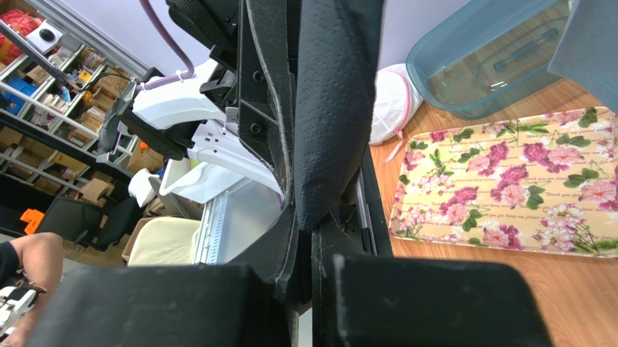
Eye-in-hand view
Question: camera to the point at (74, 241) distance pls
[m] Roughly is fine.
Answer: 3.10 m

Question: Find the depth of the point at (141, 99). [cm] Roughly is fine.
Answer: 43 cm

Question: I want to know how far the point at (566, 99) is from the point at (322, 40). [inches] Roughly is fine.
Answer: 22 in

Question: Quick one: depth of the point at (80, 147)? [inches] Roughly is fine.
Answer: 160 in

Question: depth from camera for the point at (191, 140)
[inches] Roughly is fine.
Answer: 19 in

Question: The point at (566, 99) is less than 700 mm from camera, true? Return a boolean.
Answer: true

